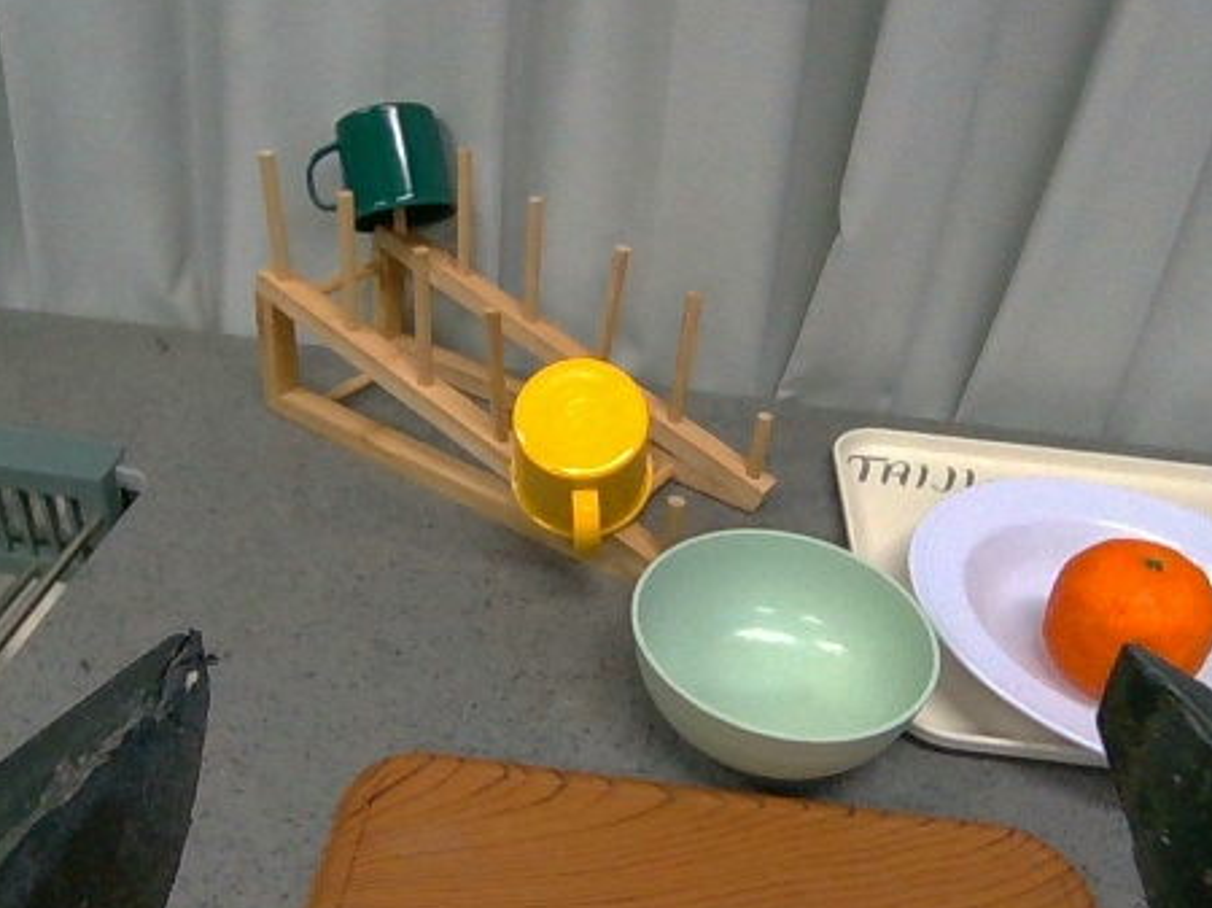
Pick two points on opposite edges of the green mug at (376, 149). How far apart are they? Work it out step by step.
True size ≈ 7.1 cm
Edges: (372, 107), (383, 219)
Size in the image = √((383 - 372)² + (219 - 107)²) = 113 px
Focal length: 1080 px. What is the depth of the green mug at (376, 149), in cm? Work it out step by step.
Distance from the camera = focal length · true size / size in the image = 1080 · 7.1 / 113 = 67.9 cm
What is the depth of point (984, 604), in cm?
58.9
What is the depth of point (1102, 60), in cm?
61.5
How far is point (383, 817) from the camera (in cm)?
43.6
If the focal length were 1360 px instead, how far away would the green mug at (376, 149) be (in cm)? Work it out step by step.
Distance from the camera = focal length · true size / size in the image = 1360 · 7.1 / 113 = 85.5 cm
